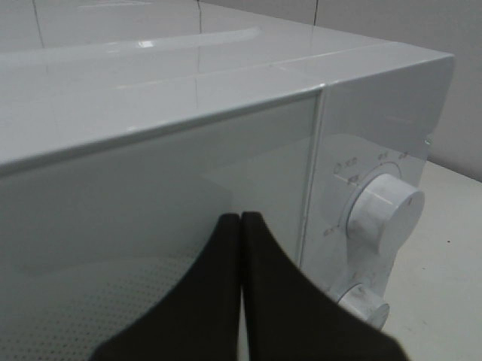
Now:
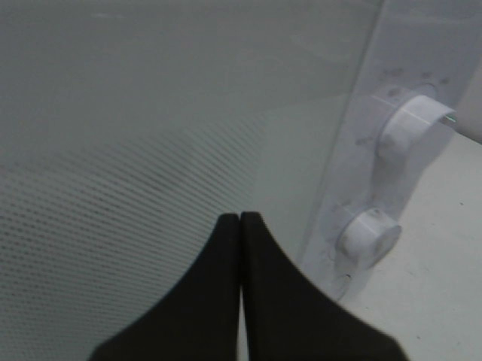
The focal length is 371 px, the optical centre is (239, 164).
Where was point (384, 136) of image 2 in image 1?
[351, 221]
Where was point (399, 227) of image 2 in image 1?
[386, 305]
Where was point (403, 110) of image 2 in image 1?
[367, 192]
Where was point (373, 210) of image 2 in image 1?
[356, 288]
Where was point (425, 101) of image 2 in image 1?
[388, 180]
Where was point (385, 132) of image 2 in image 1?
[351, 217]
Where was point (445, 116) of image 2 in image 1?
[411, 197]
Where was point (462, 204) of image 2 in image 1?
[450, 242]
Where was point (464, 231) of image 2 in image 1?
[457, 272]
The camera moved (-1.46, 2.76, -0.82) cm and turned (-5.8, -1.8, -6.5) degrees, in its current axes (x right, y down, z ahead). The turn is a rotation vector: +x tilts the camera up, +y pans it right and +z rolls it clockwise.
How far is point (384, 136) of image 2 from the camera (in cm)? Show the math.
Match in image 1: (351, 221)
Lens distortion: small
Corrected for the turn = (351, 221) rotated by (5.8, 1.8, 6.5) degrees = (357, 196)
Shift in y = 196 - 136 = 60 px
Pixels from centre = 196 - 164 = 32 px
Depth = (focal length * move down - pixels from centre * move ahead) / shift = (371 * 2.76 - 32 * (-0.82)) / 60 = (1023.96 - (-26.24)) / 60 = 1050.2 / 60 = 17.5 cm
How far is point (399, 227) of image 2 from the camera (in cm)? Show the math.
Match in image 1: (386, 305)
Lens distortion: small
Corrected for the turn = (386, 305) rotated by (5.8, 1.8, 6.5) degrees = (380, 281)
Shift in y = 281 - 227 = 54 px
Pixels from centre = 281 - 164 = 117 px
Depth = (focal length * move down - pixels from centre * move ahead) / shift = (371 * 2.76 - 117 * (-0.82)) / 54 = (1023.96 - (-95.94)) / 54 = 1119.9 / 54 = 20.7 cm
